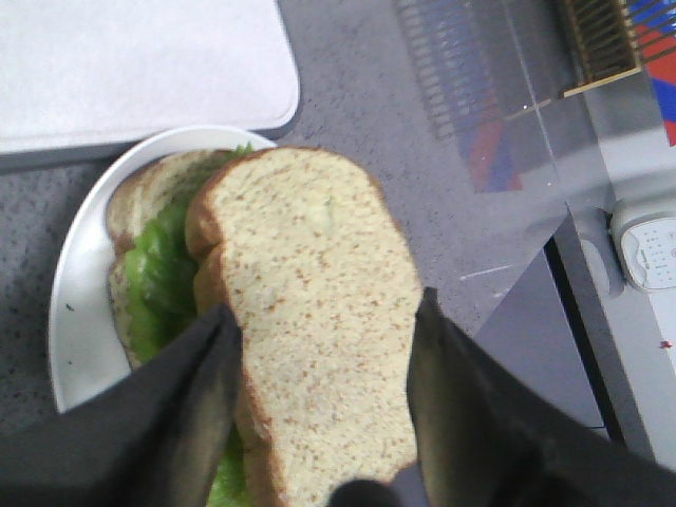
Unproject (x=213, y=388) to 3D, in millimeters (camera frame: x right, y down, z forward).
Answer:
(-24, 30, 100)

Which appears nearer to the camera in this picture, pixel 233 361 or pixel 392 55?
pixel 233 361

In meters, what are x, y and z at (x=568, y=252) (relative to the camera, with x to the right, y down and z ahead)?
(0.403, 0.040, 0.913)

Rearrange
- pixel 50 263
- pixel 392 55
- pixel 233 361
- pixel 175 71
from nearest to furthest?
pixel 233 361, pixel 50 263, pixel 175 71, pixel 392 55

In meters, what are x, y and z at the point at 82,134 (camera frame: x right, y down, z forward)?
(-0.097, -0.036, 0.197)

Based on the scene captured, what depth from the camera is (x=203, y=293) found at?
178 mm

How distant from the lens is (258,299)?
180 mm

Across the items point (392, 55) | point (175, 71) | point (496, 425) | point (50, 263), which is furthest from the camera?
point (392, 55)

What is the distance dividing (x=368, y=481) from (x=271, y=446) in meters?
0.068

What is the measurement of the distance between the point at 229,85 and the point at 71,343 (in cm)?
15.1

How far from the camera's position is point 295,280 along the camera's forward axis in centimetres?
19.5

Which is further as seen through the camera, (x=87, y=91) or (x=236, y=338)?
(x=87, y=91)

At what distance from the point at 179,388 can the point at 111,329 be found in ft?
0.414

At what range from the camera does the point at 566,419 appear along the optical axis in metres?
0.077

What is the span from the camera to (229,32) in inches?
11.01

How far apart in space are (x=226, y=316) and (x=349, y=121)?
0.282m

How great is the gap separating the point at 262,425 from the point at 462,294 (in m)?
0.322

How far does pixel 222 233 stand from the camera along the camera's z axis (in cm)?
17.7

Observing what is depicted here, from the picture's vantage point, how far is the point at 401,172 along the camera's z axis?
0.425 meters

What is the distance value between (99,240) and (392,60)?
0.338 m

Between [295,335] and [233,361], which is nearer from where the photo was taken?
[233,361]

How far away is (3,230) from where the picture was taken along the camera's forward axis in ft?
0.569

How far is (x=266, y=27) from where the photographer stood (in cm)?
30.7
